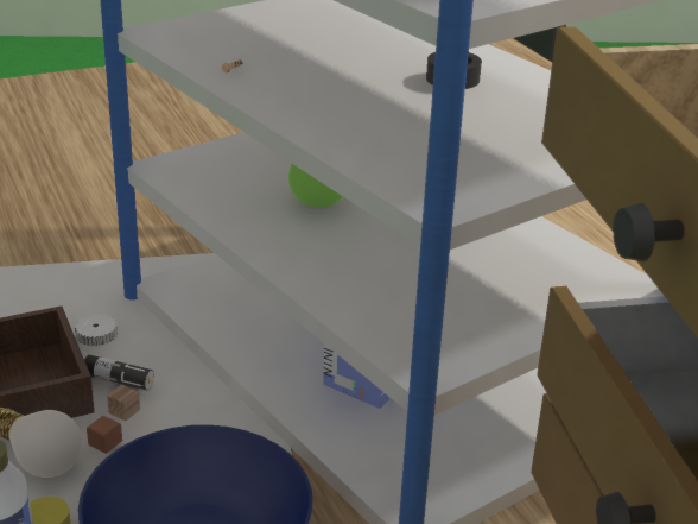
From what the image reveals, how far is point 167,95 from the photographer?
1.737 meters

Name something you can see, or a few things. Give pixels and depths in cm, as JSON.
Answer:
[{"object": "cube", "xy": [124, 402], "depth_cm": 103.8}, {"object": "battery", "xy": [120, 372], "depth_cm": 108.4}, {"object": "tray", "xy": [23, 362], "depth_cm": 111.5}, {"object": "bulb", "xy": [39, 440], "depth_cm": 94.2}]

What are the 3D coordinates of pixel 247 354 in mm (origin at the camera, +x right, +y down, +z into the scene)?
(-102, 93, 1117)

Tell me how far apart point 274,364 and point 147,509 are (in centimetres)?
22.1

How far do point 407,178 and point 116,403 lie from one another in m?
0.395

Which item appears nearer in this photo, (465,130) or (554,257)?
(465,130)

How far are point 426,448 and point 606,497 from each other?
229 millimetres

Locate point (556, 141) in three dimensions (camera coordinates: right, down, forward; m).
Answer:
(0.126, -0.073, 0.681)

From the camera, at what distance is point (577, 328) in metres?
0.723

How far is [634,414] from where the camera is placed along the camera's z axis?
648 millimetres

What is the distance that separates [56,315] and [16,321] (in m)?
0.041

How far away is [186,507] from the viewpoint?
3.102 feet

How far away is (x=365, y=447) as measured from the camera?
100.2 cm

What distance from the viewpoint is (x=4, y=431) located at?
97.8 cm

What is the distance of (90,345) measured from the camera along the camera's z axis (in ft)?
3.769

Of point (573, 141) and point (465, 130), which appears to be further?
point (465, 130)

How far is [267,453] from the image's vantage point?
3.146 feet
